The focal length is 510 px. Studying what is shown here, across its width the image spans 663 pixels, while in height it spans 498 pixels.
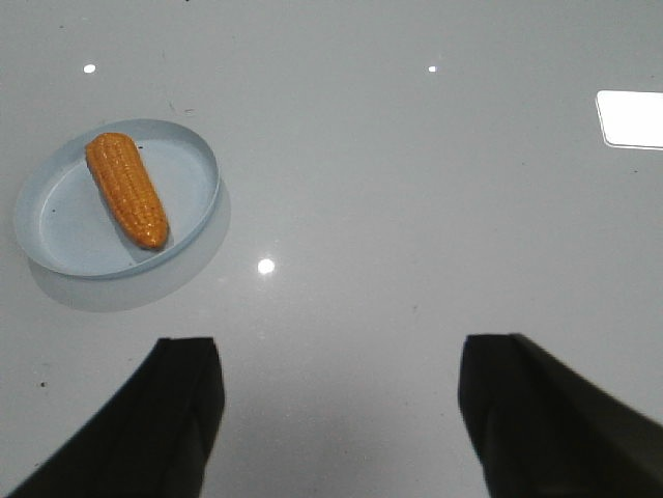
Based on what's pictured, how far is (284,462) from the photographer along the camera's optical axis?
343mm

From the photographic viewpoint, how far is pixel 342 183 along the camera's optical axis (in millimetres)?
479

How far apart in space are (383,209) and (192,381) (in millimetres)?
375

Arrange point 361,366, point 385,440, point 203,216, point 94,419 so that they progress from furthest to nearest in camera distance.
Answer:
point 203,216, point 361,366, point 385,440, point 94,419

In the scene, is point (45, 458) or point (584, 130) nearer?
point (45, 458)

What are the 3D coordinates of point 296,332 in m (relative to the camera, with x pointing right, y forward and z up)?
(-0.024, 0.396, -0.074)

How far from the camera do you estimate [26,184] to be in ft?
1.561

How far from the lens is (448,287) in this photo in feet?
1.344

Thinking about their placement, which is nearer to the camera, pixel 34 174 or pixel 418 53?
pixel 34 174

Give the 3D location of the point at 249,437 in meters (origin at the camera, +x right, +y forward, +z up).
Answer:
(-0.054, 0.354, -0.138)

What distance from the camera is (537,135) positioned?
0.498 m

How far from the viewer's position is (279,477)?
1.109 feet

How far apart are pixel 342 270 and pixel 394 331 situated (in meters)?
0.068

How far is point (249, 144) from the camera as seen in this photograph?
1.693ft

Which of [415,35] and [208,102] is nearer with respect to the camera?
[208,102]

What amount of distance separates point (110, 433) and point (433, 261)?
0.363 meters

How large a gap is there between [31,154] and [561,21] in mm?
604

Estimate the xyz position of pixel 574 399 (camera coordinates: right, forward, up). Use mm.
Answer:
(40, 83, -26)

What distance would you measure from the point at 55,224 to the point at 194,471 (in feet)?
1.467

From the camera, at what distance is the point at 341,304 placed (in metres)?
0.407

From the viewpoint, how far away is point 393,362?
377 mm

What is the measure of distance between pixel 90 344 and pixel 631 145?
1.662ft

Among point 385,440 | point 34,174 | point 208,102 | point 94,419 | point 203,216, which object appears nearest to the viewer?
point 94,419
